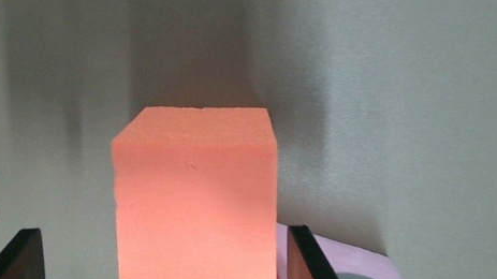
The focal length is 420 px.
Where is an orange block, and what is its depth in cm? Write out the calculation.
Pixel: (193, 202)
Edge pixels: (116, 206), (276, 206)
Span in the image = 276 - 116 = 160 px
Physical span ≈ 5.6 cm
Distance = focal length * physical span / span in the image = 420 * 5.6 / 160 = 14.7 cm
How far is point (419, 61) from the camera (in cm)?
18.7
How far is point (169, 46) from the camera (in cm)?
19.8
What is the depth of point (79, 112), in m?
0.207
